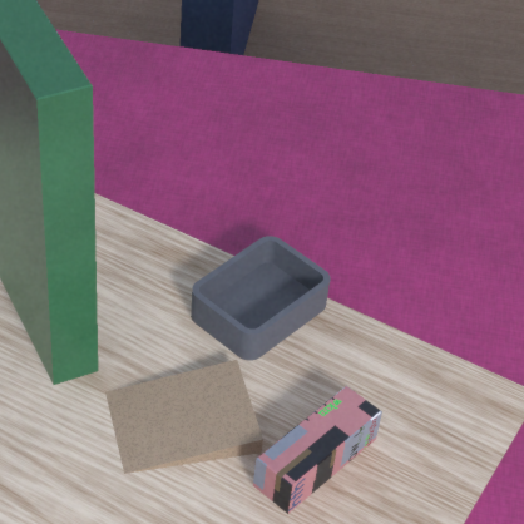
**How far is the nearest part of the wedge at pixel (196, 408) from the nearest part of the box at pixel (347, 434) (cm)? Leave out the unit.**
1.4

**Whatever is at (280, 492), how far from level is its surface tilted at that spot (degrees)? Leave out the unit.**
90

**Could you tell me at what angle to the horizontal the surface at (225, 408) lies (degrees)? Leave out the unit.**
9

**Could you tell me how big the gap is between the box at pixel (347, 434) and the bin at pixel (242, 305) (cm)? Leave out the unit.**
7.0

